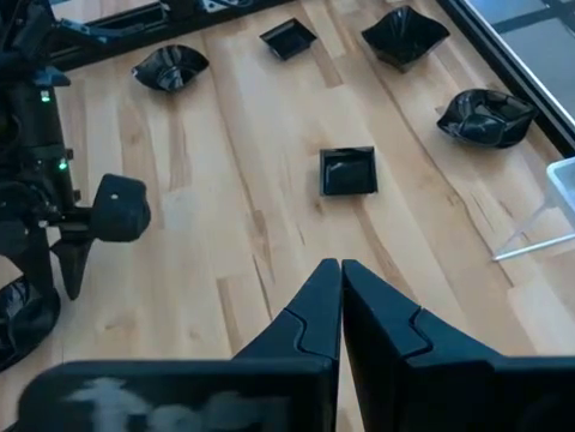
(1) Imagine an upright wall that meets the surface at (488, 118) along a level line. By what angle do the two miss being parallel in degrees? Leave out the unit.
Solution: 81
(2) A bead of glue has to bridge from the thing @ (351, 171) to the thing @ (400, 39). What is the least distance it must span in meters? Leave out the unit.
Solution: 0.129
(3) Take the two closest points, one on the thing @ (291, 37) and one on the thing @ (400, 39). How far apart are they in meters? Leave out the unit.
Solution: 0.070
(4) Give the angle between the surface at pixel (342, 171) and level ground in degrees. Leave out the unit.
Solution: 5
